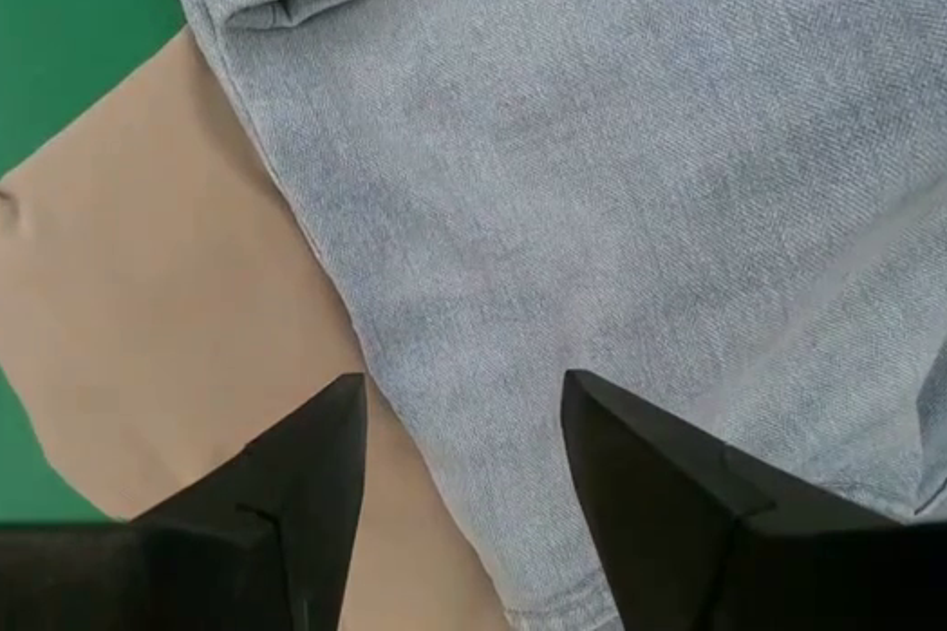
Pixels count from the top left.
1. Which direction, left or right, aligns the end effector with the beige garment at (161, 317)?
left
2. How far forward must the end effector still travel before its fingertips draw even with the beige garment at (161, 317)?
0.067 m
